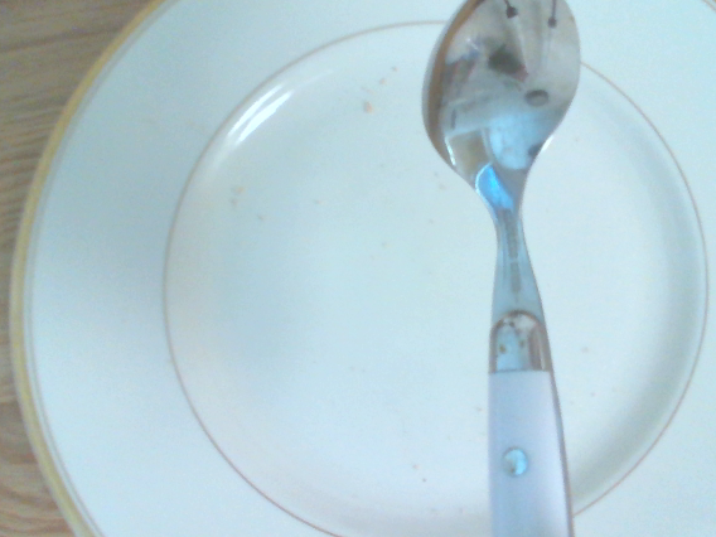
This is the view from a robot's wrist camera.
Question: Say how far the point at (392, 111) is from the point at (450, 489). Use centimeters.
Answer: 12.7cm

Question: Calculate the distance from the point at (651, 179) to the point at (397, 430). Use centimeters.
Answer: 11.9cm

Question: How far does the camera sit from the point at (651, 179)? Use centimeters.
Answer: 25.5cm

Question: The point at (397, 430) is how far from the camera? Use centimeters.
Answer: 25.0cm

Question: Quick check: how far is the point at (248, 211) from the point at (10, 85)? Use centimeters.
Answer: 9.5cm

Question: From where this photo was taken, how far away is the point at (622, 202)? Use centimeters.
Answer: 25.6cm

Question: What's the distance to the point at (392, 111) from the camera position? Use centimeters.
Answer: 26.0cm

